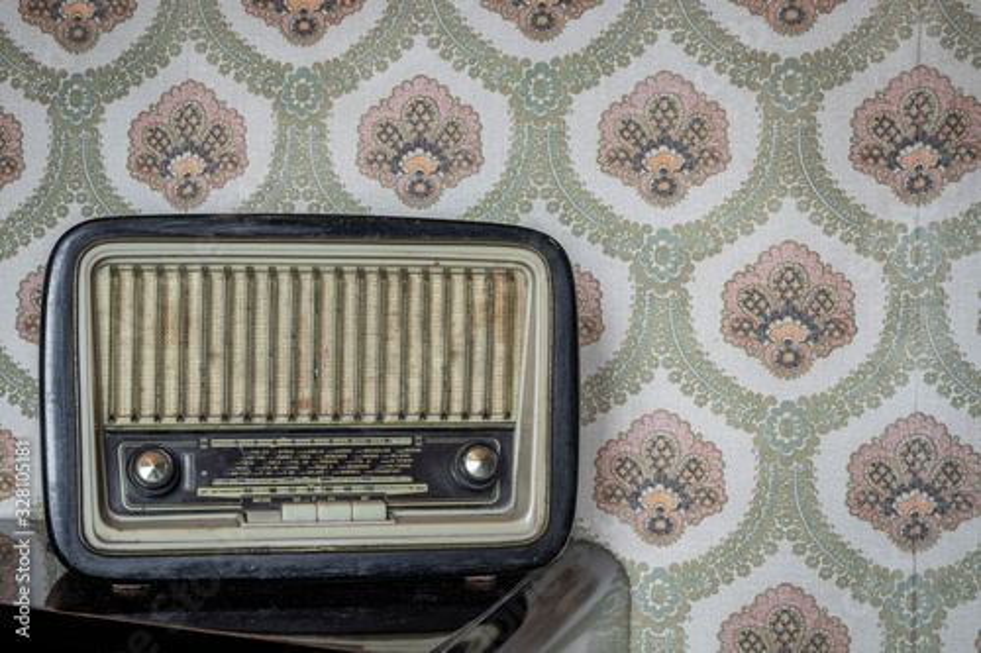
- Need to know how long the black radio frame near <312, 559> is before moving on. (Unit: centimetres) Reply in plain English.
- Around 39.3cm, longest side.
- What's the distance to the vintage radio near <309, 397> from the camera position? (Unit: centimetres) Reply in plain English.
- The vintage radio near <309, 397> sits about 83.7cm away.
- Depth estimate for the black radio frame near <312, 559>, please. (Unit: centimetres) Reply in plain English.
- Close to 82.3cm.
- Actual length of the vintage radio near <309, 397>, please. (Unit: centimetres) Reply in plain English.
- Somewhere around 39.7cm.
